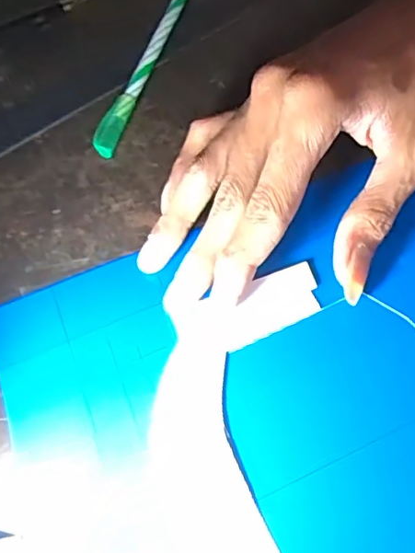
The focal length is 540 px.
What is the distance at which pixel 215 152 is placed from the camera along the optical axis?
23.4 cm

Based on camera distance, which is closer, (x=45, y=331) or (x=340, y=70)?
(x=340, y=70)

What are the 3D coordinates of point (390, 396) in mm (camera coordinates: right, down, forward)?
(72, 47, 200)

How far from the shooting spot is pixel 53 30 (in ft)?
1.102

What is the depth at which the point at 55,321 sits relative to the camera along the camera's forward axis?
23.8cm

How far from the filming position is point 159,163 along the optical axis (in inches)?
10.86

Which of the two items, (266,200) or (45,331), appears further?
(45,331)

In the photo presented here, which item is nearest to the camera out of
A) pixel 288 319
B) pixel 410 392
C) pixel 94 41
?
pixel 410 392

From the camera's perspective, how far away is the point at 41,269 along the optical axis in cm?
25.3

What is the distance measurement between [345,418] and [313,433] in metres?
0.014

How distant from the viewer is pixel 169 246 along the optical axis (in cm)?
23.8

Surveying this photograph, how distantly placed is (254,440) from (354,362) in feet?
0.166

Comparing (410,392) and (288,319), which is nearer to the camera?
(410,392)

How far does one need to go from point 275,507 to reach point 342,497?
24 millimetres

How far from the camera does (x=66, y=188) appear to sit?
0.276 m

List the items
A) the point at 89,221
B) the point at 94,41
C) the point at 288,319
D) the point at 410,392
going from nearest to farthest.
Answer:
the point at 410,392 < the point at 288,319 < the point at 89,221 < the point at 94,41

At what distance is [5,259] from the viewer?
0.849ft

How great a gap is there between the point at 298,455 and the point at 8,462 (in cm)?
10.9

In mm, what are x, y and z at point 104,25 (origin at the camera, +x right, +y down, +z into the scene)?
(-60, -153, 343)

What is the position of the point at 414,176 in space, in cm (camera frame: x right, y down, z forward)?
(8.6, -4.2, 21.3)

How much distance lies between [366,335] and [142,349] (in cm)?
9.3

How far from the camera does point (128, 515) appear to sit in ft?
0.658

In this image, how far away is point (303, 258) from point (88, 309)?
95mm
